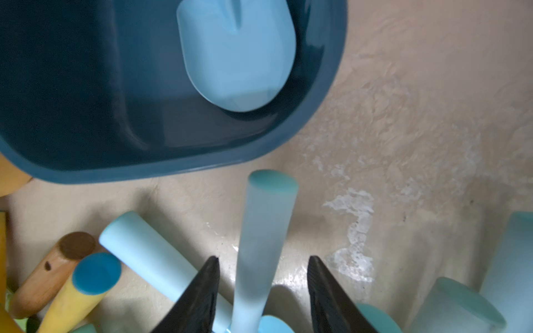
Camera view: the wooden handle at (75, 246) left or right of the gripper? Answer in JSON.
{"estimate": "left"}
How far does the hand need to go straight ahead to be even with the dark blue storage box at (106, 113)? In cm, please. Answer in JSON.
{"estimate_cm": 6.9}
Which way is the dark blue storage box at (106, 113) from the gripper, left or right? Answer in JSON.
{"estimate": "left"}
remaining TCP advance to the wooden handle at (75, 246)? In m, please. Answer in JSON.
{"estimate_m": 0.028}
